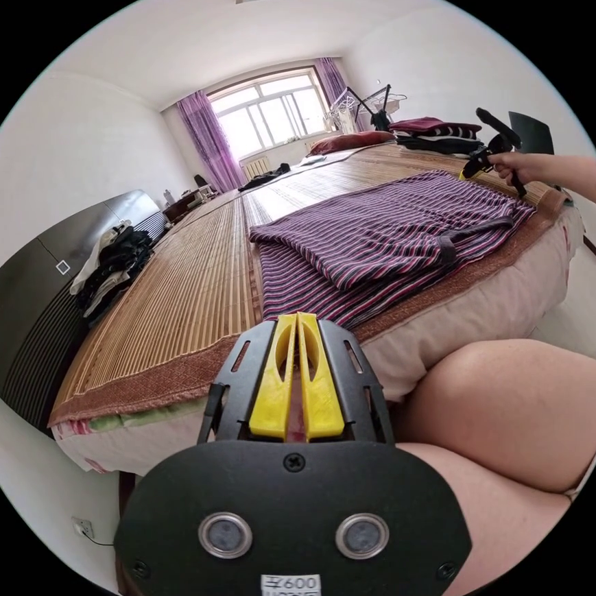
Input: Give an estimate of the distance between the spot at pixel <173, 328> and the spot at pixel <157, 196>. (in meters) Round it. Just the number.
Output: 2.63
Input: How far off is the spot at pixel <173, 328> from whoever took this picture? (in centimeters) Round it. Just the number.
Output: 28
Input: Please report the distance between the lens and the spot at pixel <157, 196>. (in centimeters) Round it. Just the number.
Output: 189
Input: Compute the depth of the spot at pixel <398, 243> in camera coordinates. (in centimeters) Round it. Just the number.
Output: 25
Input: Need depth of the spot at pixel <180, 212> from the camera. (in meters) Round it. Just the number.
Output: 2.00
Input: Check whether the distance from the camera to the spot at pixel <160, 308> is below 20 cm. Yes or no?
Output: No
